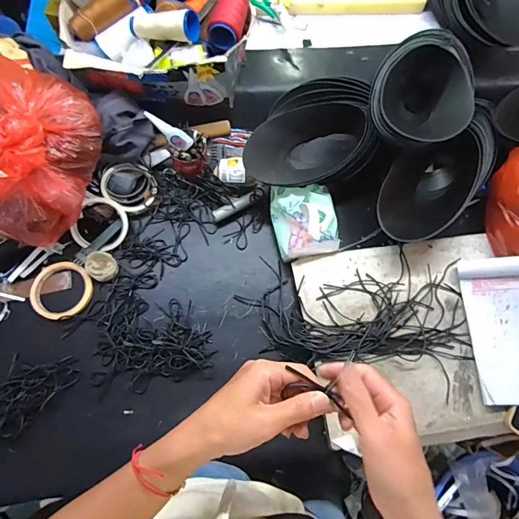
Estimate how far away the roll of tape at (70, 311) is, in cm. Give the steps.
Edge pixels: (29, 291), (93, 291)
Real size ≈ 10.6 cm
Size in the image = 93 − 29 = 64 px
Focal length ≈ 380 px
Distance from the camera = focal length × real size / size in the image = 380 × 10.6 / 64 = 62.9 cm
